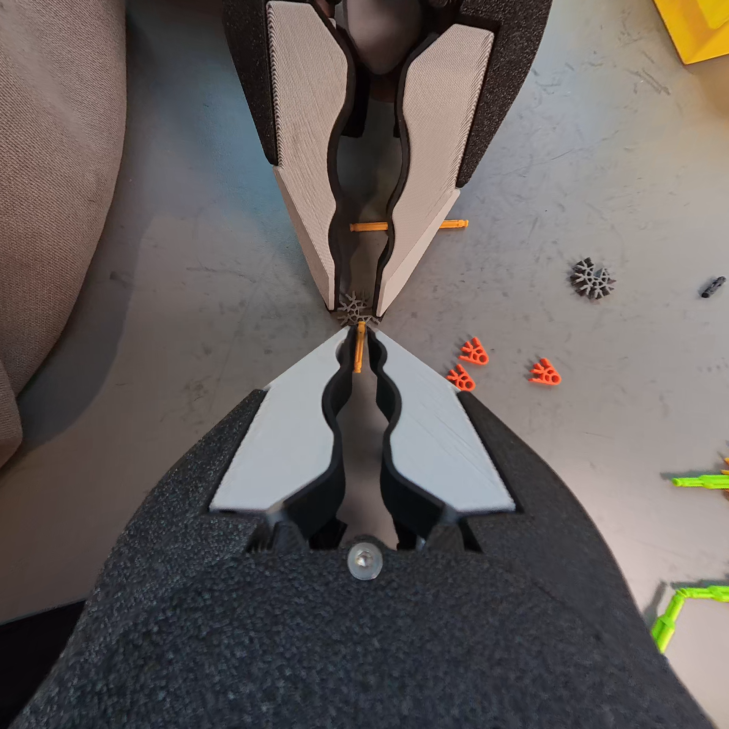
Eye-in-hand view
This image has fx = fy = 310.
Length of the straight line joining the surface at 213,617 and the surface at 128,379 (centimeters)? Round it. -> Roughly 14 cm.
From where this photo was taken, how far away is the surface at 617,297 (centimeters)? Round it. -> About 17 cm.
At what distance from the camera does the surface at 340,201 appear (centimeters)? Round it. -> It's about 12 cm away.
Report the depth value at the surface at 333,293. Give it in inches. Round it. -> Estimated at 6 in.
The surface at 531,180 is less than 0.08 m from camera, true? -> No
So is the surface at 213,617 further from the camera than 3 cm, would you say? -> Yes
